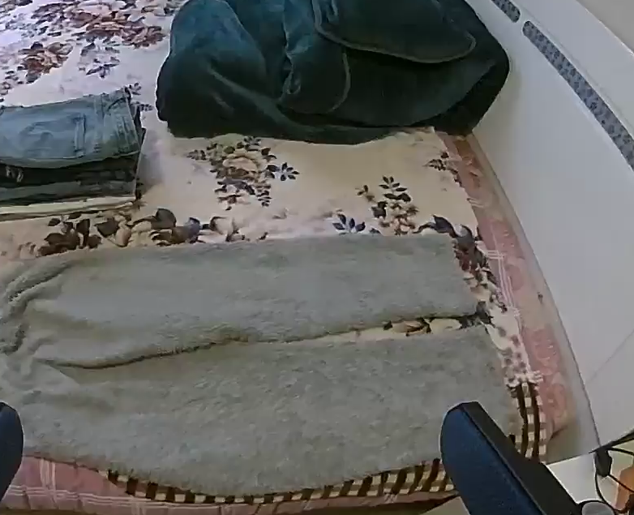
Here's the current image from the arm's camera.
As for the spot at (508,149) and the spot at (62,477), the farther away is the spot at (508,149).
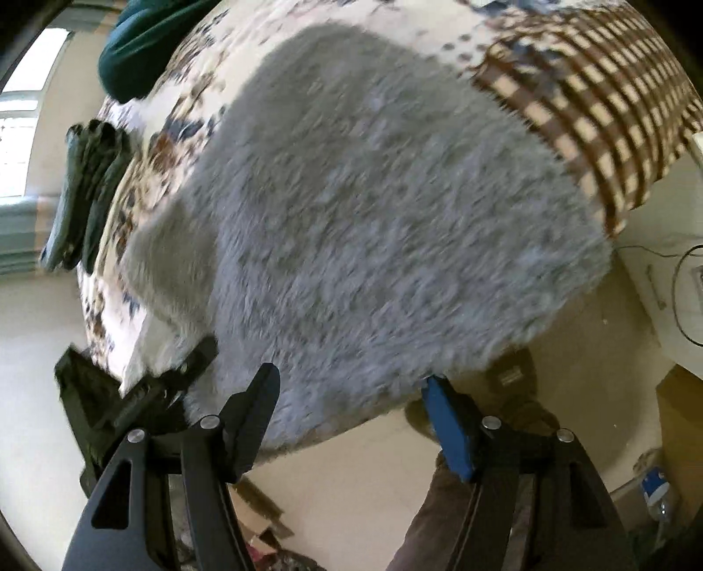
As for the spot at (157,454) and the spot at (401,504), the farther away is the spot at (401,504).
